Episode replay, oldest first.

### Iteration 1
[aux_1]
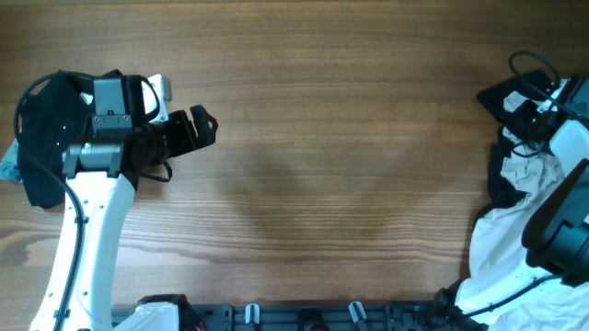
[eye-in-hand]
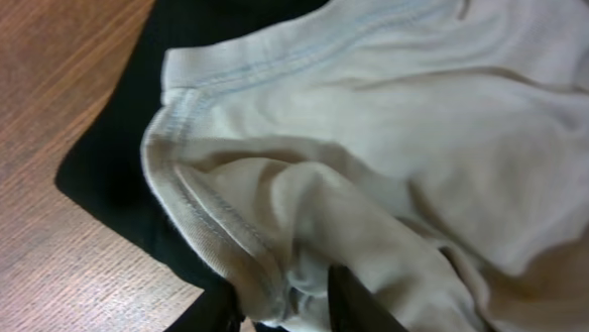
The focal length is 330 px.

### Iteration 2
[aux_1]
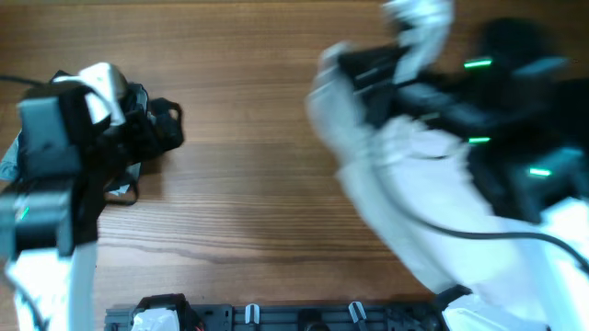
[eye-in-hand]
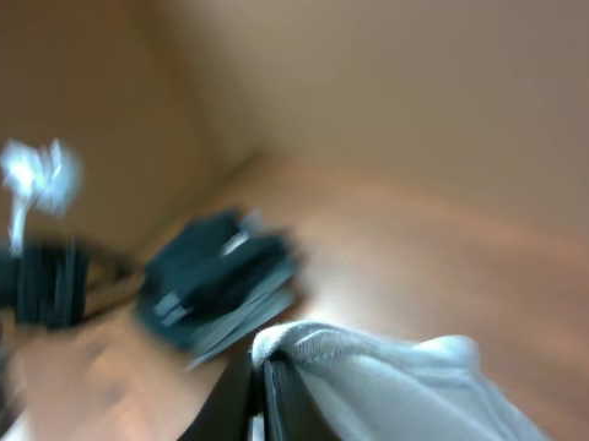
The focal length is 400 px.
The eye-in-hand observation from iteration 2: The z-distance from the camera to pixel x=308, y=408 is 2.5 in.
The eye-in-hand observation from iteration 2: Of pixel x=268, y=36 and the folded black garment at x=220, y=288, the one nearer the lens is the folded black garment at x=220, y=288.
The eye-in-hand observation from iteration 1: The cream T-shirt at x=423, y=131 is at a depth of 4.3 in.
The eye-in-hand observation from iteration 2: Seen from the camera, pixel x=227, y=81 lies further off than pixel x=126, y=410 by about 12.7 in.
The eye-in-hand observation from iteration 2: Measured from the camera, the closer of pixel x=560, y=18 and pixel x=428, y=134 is pixel x=560, y=18.
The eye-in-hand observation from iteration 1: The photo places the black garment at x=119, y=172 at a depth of 5.6 in.
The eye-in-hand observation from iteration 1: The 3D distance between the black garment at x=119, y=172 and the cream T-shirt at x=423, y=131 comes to 4.9 in.
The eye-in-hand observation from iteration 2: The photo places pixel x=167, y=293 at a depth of 23.9 in.
